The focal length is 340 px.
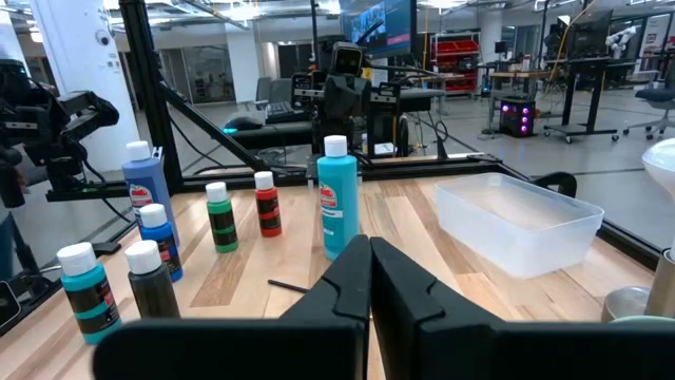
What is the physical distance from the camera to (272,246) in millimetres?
508

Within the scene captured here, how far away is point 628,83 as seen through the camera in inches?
183.52

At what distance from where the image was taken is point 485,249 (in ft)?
1.42

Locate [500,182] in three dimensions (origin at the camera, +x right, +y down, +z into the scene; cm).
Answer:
(27.5, -1.6, 57.0)

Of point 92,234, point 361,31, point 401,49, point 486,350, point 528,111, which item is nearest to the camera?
point 486,350

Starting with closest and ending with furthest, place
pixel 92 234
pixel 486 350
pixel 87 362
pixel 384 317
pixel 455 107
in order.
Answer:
pixel 486 350 < pixel 384 317 < pixel 87 362 < pixel 92 234 < pixel 455 107

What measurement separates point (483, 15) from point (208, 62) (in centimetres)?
379.8

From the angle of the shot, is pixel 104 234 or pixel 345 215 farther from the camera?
pixel 104 234

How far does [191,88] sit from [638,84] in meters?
5.96

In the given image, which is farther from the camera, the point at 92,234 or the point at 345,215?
the point at 92,234

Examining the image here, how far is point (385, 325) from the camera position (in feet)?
0.26

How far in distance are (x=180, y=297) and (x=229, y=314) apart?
77mm

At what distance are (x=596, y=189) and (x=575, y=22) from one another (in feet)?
7.71

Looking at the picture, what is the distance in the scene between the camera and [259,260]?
0.47 metres

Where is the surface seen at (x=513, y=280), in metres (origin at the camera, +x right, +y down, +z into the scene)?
(0.205, 0.103, 0.395)

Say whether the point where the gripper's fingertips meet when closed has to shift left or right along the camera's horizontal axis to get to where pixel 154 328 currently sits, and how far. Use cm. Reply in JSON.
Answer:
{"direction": "left", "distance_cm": 2.9}

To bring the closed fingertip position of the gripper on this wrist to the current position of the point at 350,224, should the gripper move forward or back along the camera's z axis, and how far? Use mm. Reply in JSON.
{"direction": "forward", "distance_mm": 321}

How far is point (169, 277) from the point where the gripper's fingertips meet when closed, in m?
0.29

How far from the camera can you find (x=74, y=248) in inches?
12.67

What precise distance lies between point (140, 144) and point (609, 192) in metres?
3.43

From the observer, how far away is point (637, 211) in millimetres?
2445

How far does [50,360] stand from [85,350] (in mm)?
29

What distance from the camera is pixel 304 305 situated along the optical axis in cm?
6.3

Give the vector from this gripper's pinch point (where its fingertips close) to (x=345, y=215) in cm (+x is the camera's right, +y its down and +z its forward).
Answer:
(0.0, 1.1, 31.2)

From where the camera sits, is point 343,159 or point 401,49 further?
point 401,49

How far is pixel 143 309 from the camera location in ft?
1.05

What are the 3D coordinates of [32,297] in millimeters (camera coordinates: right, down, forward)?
(-366, 127, 406)
